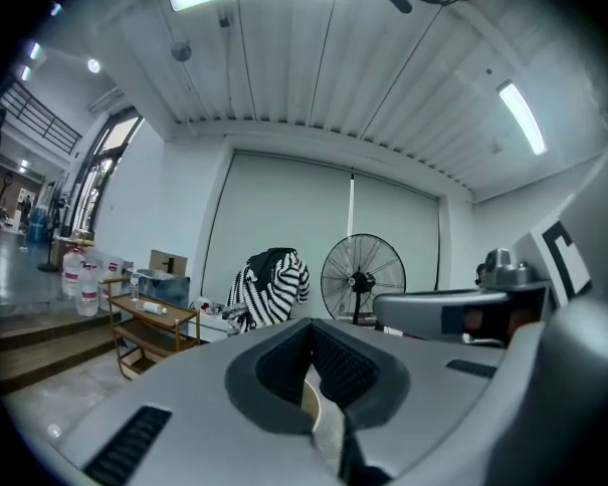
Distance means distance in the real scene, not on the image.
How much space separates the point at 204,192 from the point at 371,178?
7.365 feet

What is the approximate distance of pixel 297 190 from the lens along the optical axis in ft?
6.198

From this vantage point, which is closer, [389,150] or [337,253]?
[337,253]

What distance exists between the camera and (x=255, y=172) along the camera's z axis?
1.879 metres

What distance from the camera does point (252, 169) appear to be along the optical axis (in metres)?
1.883

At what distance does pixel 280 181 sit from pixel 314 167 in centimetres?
50.7

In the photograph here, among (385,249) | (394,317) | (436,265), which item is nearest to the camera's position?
(394,317)

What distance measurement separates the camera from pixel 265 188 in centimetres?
185.4

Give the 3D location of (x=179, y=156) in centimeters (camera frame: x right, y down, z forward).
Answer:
(-170.8, -120.0, 158.8)

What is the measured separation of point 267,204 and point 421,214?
7.769ft

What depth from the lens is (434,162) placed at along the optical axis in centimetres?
177.3

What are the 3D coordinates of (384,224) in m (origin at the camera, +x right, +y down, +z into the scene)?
(1.116, -0.263, 1.957)

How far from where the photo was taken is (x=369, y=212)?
76.92 inches

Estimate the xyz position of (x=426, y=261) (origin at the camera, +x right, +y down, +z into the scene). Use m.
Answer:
(1.923, 0.285, 1.985)

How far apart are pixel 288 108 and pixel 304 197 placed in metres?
1.130

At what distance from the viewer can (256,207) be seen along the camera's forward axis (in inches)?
71.03

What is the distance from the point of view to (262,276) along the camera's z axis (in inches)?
43.21

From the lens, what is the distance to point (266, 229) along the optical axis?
177.3 cm

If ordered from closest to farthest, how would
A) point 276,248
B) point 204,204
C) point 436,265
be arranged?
point 276,248 < point 204,204 < point 436,265

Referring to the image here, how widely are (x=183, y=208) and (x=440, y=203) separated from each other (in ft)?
12.828

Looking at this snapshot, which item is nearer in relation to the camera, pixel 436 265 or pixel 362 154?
pixel 362 154

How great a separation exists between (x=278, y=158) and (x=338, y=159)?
2.673 feet
